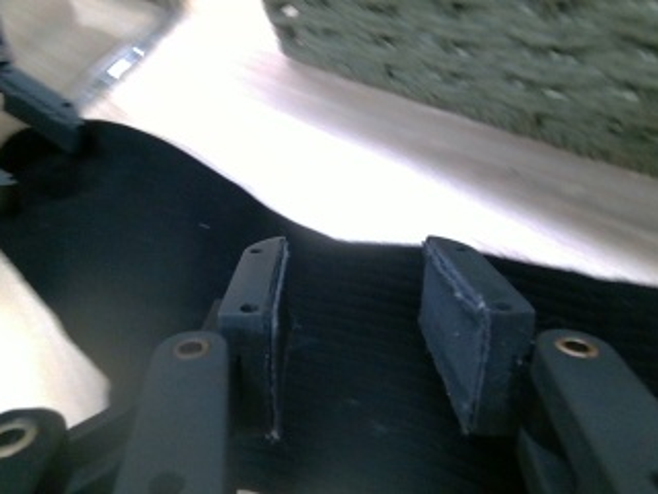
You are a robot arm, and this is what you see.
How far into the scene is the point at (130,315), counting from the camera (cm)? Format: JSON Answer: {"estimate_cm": 14.2}
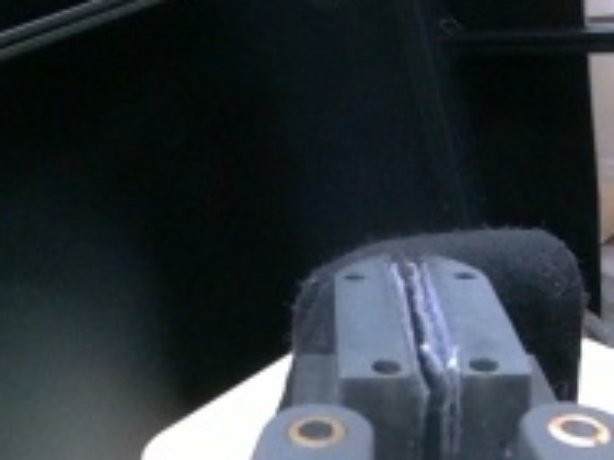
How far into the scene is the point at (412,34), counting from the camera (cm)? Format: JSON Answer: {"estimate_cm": 156.3}
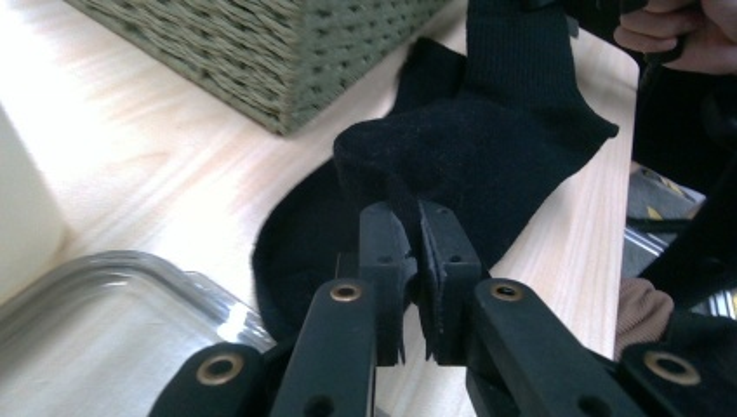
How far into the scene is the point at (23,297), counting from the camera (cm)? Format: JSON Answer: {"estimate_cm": 13.0}
